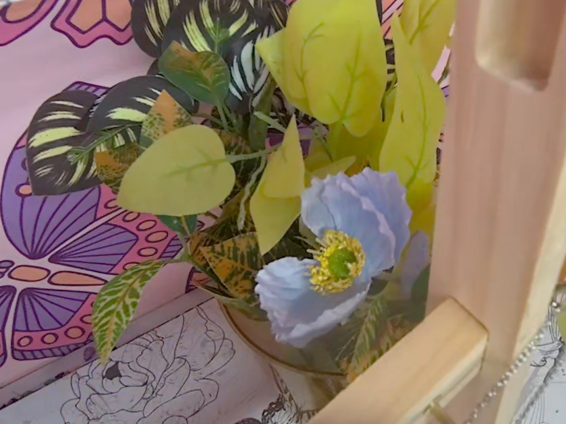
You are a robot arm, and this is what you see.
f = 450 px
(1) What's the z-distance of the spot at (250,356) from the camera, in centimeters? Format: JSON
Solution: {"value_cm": 42.3}
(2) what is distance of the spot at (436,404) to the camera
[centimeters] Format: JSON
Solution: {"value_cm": 11.0}
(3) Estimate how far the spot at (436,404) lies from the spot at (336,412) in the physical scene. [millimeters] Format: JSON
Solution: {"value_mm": 26}
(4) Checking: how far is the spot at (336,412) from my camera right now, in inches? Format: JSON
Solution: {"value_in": 4.2}
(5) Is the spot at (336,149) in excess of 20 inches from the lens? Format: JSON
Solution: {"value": false}
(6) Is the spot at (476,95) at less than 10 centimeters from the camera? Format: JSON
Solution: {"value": true}
